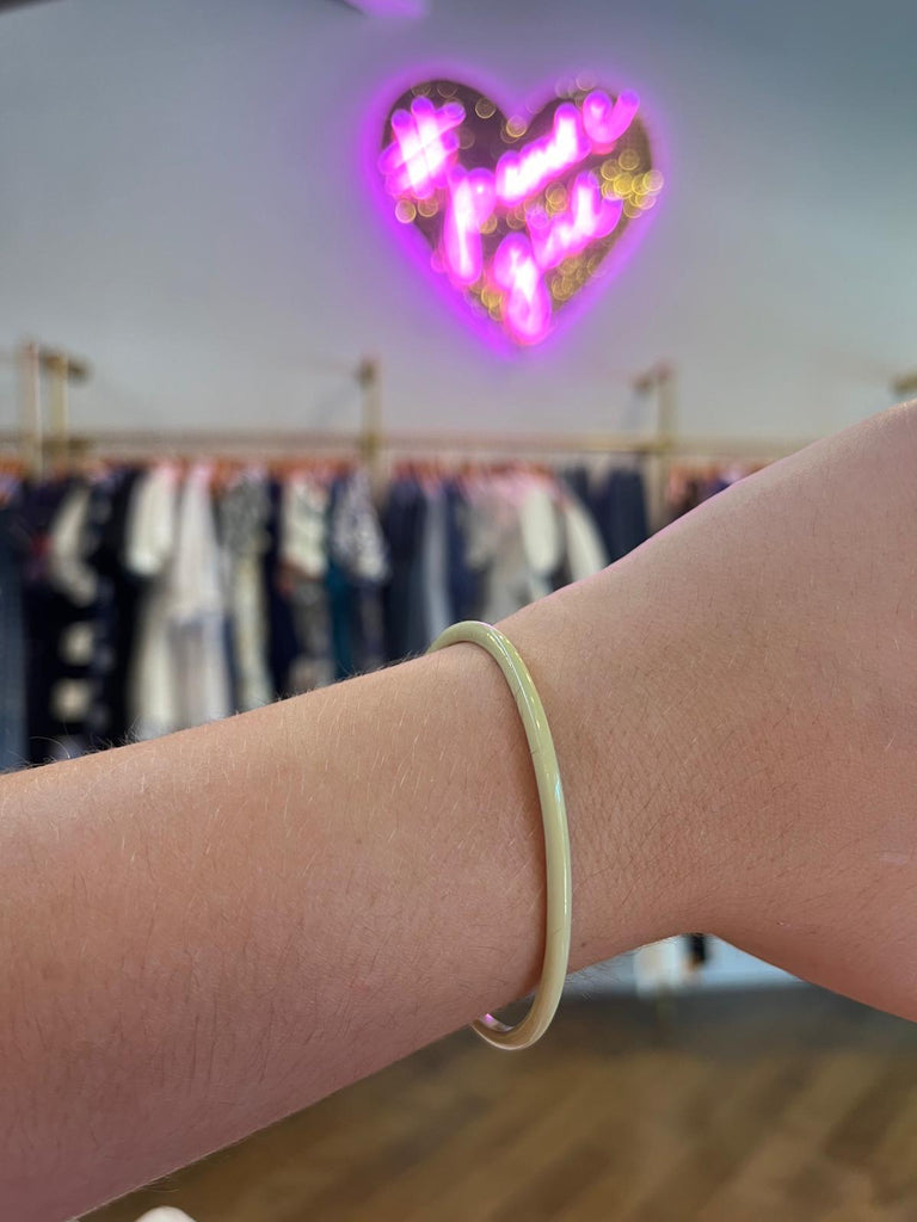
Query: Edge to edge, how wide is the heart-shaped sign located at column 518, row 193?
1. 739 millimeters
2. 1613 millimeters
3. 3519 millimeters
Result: 1
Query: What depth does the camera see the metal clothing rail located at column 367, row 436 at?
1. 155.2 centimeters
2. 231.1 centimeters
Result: 2
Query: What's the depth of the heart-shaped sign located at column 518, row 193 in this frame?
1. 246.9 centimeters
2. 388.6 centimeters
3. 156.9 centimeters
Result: 1
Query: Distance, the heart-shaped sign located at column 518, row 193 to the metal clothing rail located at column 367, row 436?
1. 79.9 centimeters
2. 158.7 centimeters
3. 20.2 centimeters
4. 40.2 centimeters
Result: 1
